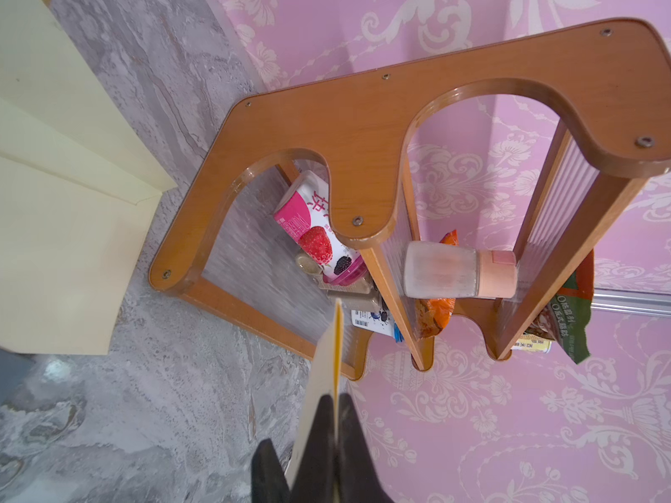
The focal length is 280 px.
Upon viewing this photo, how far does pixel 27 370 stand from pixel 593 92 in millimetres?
334

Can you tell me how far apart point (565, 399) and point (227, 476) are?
0.605 m

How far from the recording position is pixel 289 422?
0.404m

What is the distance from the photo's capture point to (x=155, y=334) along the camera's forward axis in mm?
216

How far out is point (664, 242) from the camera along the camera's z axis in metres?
0.418

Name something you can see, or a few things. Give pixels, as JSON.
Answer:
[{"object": "cream envelope", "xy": [321, 377]}]

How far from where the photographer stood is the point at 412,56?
0.928ft

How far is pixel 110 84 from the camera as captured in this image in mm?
181

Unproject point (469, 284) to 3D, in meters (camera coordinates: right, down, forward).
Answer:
(0.144, 0.033, 0.303)

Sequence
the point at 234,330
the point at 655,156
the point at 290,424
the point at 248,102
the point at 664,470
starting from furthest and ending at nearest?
the point at 664,470 → the point at 290,424 → the point at 234,330 → the point at 248,102 → the point at 655,156

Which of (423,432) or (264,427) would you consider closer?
(264,427)

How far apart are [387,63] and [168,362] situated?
0.334 meters

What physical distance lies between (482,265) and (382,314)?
266 mm

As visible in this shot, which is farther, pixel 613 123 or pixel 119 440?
pixel 119 440

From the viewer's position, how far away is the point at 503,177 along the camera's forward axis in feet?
1.278

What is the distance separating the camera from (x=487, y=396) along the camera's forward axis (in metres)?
0.584

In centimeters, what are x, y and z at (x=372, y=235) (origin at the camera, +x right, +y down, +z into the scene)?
(2.1, -0.8, 15.8)

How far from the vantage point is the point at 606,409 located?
20.38 inches
